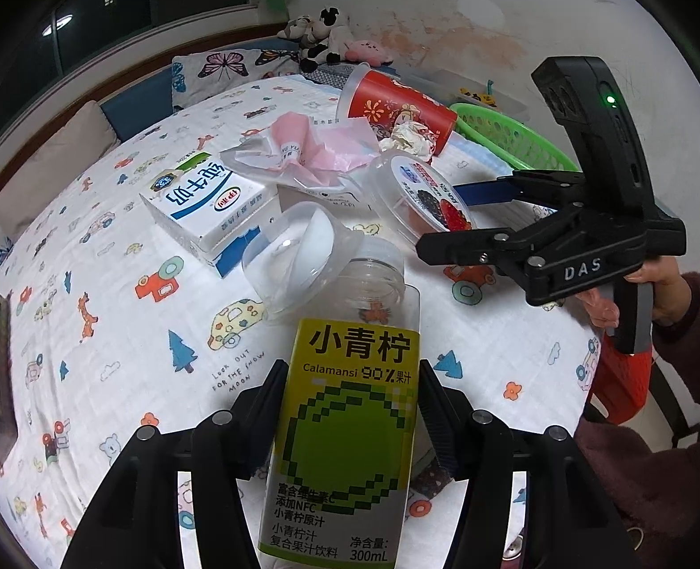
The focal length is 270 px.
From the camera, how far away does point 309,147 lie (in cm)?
18.7

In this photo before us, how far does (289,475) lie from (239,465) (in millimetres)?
24

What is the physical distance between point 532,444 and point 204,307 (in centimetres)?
18.4

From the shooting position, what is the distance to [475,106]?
1.289 ft

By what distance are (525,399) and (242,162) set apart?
24.4 centimetres

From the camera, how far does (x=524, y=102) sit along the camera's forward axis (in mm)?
695

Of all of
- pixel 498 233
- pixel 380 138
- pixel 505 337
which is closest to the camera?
pixel 498 233

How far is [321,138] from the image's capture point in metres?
0.197

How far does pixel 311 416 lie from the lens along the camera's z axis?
0.088 m

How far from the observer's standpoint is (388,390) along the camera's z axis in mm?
94

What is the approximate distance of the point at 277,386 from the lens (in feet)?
0.305

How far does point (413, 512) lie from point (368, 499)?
0.061 meters

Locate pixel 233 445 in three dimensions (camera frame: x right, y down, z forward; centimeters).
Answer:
(-3.4, 4.6, 6.4)

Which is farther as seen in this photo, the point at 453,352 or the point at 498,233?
the point at 453,352

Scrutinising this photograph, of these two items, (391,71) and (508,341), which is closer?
(508,341)

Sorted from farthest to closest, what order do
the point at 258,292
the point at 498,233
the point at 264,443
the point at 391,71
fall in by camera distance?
1. the point at 391,71
2. the point at 258,292
3. the point at 498,233
4. the point at 264,443

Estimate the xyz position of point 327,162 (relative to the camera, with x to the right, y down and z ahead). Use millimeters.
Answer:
(-18, -96, 201)

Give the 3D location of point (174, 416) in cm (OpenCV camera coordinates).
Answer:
(-10.0, 7.4, 11.9)

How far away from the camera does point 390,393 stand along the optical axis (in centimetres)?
9.4

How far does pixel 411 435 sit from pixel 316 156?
196 millimetres

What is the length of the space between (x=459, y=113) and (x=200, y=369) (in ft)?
1.639

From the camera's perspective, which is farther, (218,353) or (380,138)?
(380,138)

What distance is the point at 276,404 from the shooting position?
8.9cm
